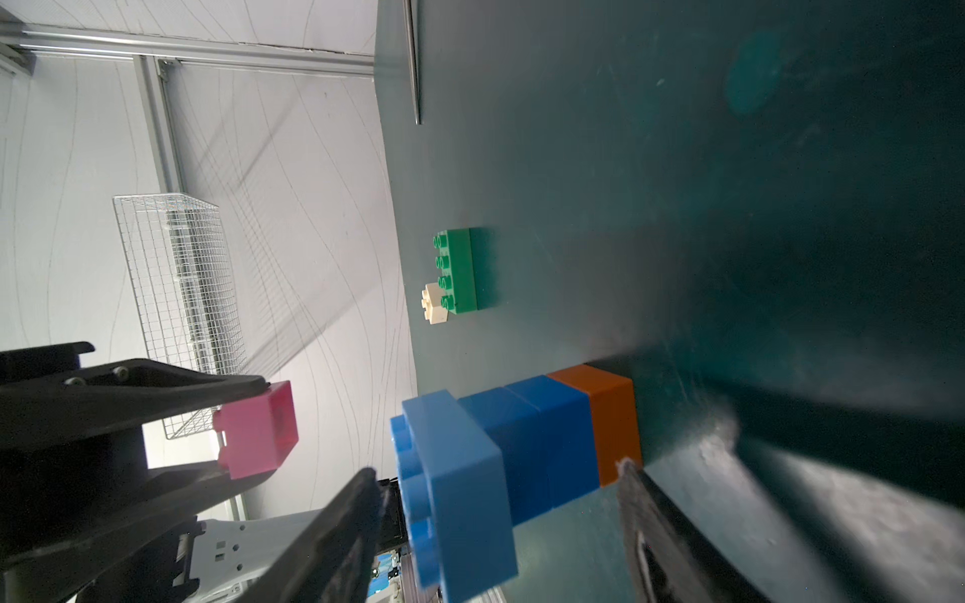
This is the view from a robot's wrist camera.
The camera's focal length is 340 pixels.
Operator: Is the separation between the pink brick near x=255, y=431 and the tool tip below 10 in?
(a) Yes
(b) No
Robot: a
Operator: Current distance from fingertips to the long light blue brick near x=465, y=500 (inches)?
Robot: 0.7 in
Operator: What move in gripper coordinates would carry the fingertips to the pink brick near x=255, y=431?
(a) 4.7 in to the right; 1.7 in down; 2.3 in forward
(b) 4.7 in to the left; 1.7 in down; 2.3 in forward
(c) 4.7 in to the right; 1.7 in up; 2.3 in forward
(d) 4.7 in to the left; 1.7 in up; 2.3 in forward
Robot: b
